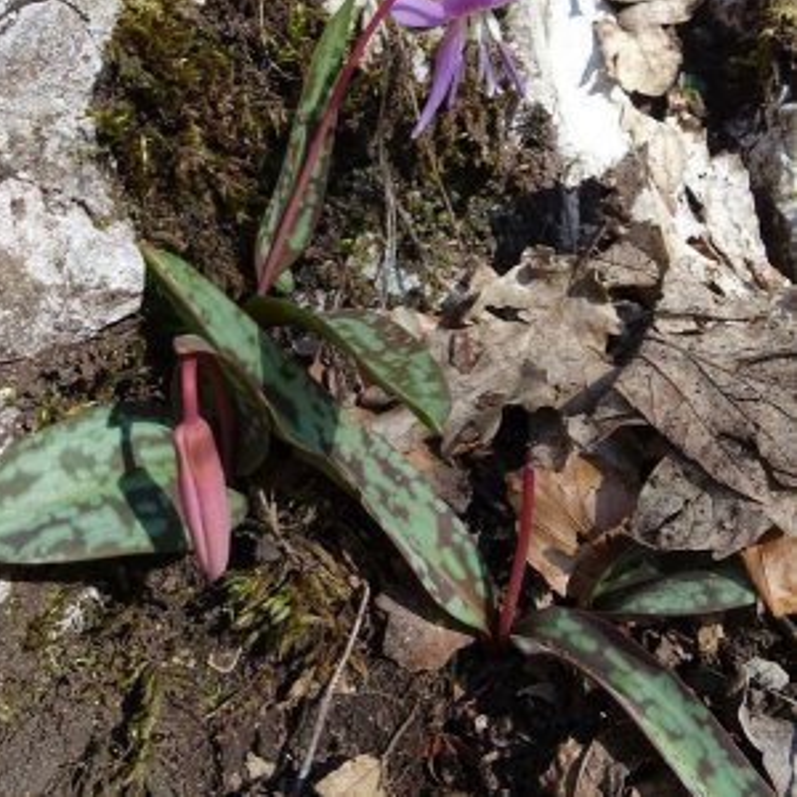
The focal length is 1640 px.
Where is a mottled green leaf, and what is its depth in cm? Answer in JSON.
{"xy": [338, 444], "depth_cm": 39.6}
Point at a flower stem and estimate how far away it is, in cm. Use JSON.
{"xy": [330, 123], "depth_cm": 42.0}
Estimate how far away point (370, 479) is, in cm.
39.3
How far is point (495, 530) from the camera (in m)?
0.413
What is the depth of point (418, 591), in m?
0.398
